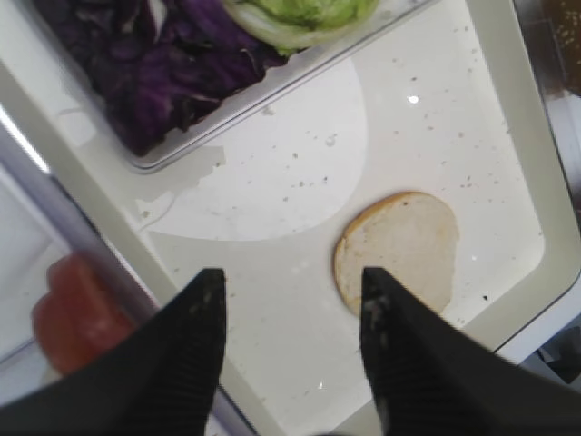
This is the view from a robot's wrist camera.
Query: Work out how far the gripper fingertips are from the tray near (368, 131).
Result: approximately 15.9 centimetres
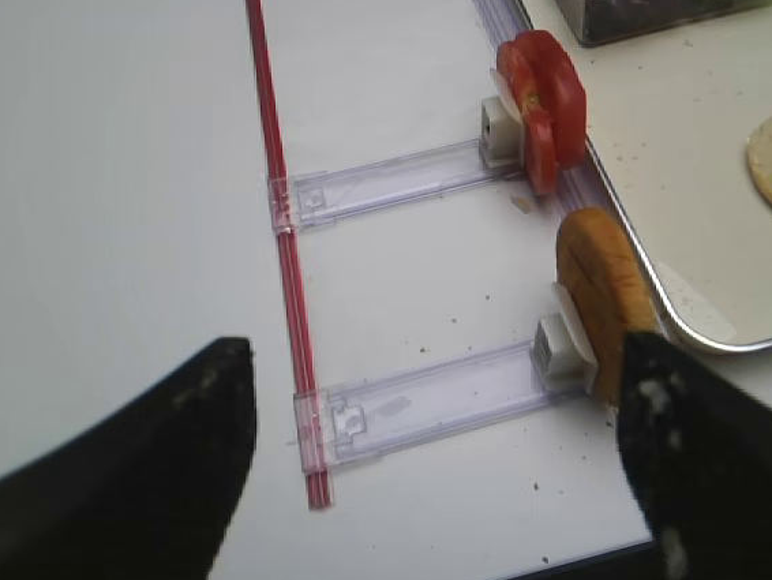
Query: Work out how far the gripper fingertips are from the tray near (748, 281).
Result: approximately 28.5 centimetres
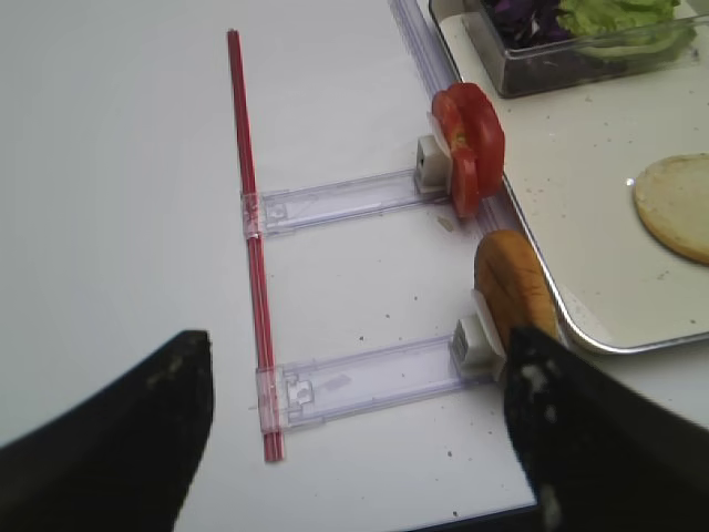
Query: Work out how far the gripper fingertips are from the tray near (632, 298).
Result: approximately 28.8 centimetres
